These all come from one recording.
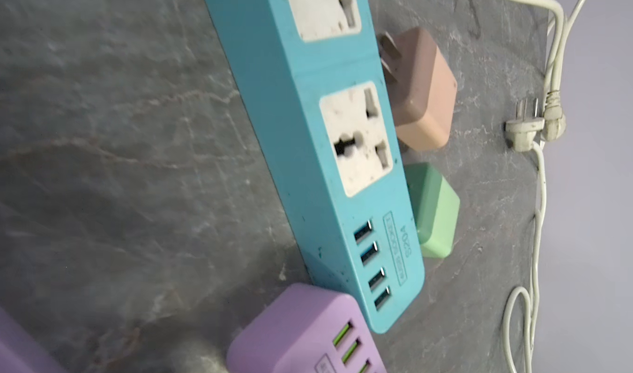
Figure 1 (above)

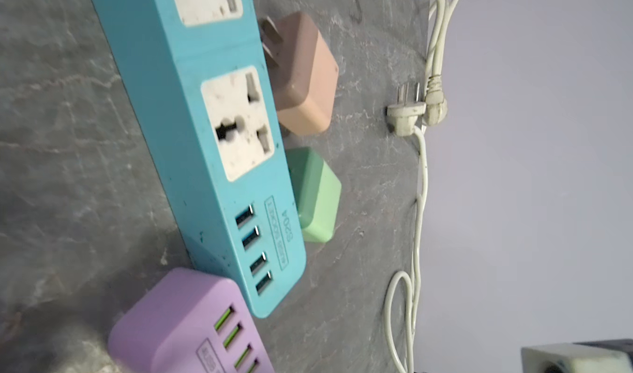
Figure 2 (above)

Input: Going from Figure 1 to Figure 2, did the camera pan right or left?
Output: Right.
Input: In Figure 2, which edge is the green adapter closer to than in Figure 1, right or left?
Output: Left.
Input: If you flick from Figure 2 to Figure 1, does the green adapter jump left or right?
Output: Right.
